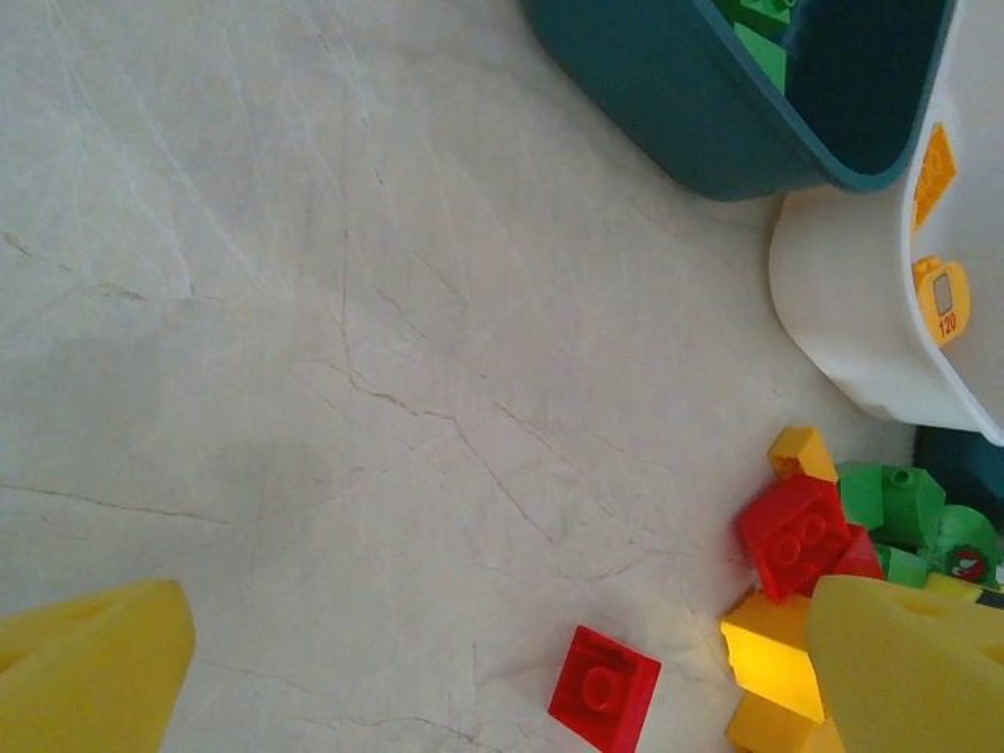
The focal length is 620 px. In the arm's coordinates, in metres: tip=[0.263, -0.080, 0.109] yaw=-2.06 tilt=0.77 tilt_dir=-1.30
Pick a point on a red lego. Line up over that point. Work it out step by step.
Red lego: at (601, 698)
Where the gripper would land: (301, 522)
Error right in the image ≈ 0.092 m
Error up in the image ≈ -0.065 m
Image right, in the arm's axes = (cos(yaw), sin(yaw)) = (cos(-2.06), sin(-2.06)) = (-0.470, -0.883)
Image up, in the arm's axes = (-sin(yaw), cos(yaw)) = (0.883, -0.470)
Move = error right * image right + error up * image up = 0.092 * (-0.470, -0.883) + (-0.065) * (0.883, -0.470) = (-0.101, -0.051) m
New position = tip + move = (0.263, -0.080) + (-0.101, -0.051) = (0.162, -0.131) m
Distance to move = sqrt((-0.101)^2 + (-0.051)^2) = 0.113 m
Already lined up (within 0.02 m)? 0.113 >= 0.02, so no
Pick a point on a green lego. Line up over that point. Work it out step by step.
Green lego: at (912, 494)
Where the gripper would land: (301, 522)
Error right in the image ≈ 0.288 m
Error up in the image ≈ -0.014 m (as if seen from straight overhead; perspective puts the point's pixel above the landing spot)
Image right, in the arm's axes = (cos(yaw), sin(yaw)) = (cos(-2.06), sin(-2.06)) = (-0.470, -0.883)
Image up, in the arm's axes = (-sin(yaw), cos(yaw)) = (0.883, -0.470)
Move = error right * image right + error up * image up = 0.288 * (-0.470, -0.883) + (-0.014) * (0.883, -0.470) = (-0.148, -0.248) m
New position = tip + move = (0.263, -0.080) + (-0.148, -0.248) = (0.115, -0.328) m
Distance to move = sqrt((-0.148)^2 + (-0.248)^2) = 0.289 m
Already lined up (within 0.02 m)? 0.289 >= 0.02, so no
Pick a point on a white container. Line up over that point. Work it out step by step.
White container: at (844, 250)
Where the gripper would land: (301, 522)
Error right in the image ≈ 0.196 m
Error up in the image ≈ 0.092 m
Image right, in the arm's axes = (cos(yaw), sin(yaw)) = (cos(-2.06), sin(-2.06)) = (-0.470, -0.883)
Image up, in the arm's axes = (-sin(yaw), cos(yaw)) = (0.883, -0.470)
Move = error right * image right + error up * image up = 0.196 * (-0.470, -0.883) + 0.092 * (0.883, -0.470) = (-0.011, -0.216) m
New position = tip + move = (0.263, -0.080) + (-0.011, -0.216) = (0.252, -0.296) m
Distance to move = sqrt((-0.011)^2 + (-0.216)^2) = 0.216 m
Already lined up (within 0.02 m)? 0.216 >= 0.02, so no
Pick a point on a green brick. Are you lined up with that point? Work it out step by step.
Green brick: at (904, 568)
Where the gripper would land: (301, 522)
Error right in the image ≈ 0.273 m
Error up in the image ≈ -0.046 m
Image right, in the arm's axes = (cos(yaw), sin(yaw)) = (cos(-2.06), sin(-2.06)) = (-0.470, -0.883)
Image up, in the arm's axes = (-sin(yaw), cos(yaw)) = (0.883, -0.470)
Move = error right * image right + error up * image up = 0.273 * (-0.470, -0.883) + (-0.046) * (0.883, -0.470) = (-0.169, -0.219) m
New position = tip + move = (0.263, -0.080) + (-0.169, -0.219) = (0.094, -0.299) m
Distance to move = sqrt((-0.169)^2 + (-0.219)^2) = 0.277 m
Lined up (within 0.02 m)? 0.277 >= 0.02, so no
